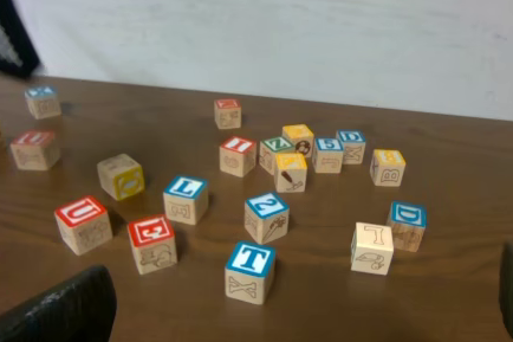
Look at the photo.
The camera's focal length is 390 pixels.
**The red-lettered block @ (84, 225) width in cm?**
approximately 3.6 centimetres

